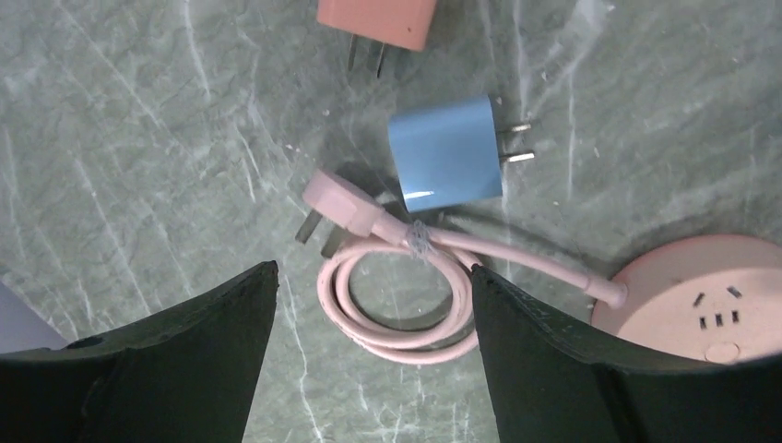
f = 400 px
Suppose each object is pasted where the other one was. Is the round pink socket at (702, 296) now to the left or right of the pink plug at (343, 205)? left
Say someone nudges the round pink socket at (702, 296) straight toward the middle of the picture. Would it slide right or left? left
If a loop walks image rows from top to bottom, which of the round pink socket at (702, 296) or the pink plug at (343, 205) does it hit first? the pink plug
